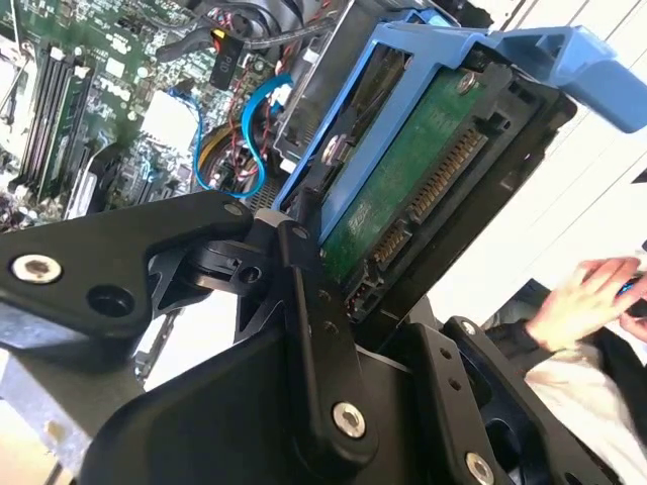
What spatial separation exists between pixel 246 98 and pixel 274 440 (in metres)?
0.34

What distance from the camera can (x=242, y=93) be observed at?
0.36 m

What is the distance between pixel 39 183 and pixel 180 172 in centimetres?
13.5

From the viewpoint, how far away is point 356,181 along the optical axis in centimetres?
12.7

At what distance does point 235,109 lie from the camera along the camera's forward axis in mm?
364

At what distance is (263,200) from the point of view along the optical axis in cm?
32.2

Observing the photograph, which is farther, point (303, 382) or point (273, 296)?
point (273, 296)

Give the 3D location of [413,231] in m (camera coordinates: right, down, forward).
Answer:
(0.023, -0.002, 0.101)

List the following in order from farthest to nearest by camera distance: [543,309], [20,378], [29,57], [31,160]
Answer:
[543,309] > [31,160] > [29,57] > [20,378]

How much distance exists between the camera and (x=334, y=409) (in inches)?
2.59

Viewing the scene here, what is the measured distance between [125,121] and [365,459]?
39.1 cm

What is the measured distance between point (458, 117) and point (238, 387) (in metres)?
0.08

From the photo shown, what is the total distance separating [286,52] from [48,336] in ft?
0.97

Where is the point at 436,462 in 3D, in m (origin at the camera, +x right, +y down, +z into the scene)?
(0.021, 0.041, 0.073)

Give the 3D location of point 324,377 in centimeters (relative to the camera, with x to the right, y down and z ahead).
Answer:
(0.0, 2.4, 7.0)

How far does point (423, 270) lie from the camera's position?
0.10 m

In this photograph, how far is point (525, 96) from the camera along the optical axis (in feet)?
0.28

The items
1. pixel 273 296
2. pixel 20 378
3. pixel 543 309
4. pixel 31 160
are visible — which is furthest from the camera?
pixel 543 309

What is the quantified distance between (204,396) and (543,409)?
0.271 feet

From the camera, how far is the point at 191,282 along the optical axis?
4.11 inches

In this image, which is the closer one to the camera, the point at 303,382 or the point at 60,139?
the point at 303,382

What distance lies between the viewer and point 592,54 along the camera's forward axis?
73 millimetres

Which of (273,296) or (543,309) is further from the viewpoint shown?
(543,309)
